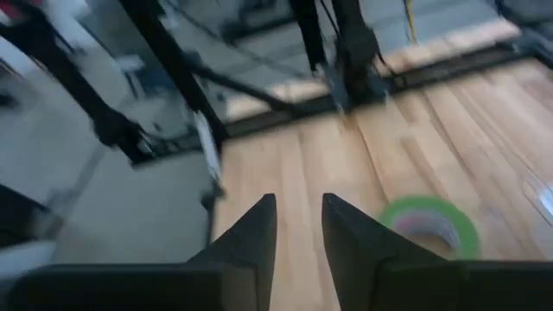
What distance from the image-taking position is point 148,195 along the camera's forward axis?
197.1 centimetres

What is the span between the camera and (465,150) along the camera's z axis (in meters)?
0.50

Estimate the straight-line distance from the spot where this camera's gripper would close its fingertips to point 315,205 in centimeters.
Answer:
42.8

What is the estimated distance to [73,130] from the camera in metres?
3.08

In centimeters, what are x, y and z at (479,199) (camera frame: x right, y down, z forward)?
(32.5, 6.7, 43.7)

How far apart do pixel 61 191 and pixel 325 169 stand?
2659mm

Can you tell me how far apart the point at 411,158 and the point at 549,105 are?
26.6 centimetres

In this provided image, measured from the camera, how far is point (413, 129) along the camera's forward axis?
57.4cm

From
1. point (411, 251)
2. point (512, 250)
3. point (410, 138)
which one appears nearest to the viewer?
point (411, 251)

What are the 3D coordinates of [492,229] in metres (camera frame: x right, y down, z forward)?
(0.319, 0.105, 0.403)

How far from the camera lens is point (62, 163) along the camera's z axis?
2693 mm

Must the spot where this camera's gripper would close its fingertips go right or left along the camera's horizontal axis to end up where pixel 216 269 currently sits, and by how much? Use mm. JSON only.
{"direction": "left", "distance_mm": 18}

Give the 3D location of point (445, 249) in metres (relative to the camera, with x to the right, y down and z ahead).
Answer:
(0.250, 0.133, 0.403)

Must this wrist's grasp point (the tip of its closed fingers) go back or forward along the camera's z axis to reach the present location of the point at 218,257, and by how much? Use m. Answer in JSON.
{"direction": "back", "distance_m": 0.049}

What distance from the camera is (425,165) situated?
0.51m

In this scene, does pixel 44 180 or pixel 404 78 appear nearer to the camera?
pixel 404 78

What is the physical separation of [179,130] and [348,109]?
0.48 meters

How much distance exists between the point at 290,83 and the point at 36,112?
14.535ft

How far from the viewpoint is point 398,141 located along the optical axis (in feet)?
1.85

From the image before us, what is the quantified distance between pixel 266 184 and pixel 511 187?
42.3 centimetres

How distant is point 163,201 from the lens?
1873 mm

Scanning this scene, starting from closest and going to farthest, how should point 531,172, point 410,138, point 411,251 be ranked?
point 411,251, point 531,172, point 410,138

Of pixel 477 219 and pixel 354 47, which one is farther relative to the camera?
pixel 354 47

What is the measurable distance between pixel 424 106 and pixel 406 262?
639 millimetres

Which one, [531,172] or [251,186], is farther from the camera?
[251,186]

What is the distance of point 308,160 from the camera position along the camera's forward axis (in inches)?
24.04

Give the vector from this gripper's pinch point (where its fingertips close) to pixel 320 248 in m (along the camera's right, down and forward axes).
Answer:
(0.069, 0.132, 0.355)
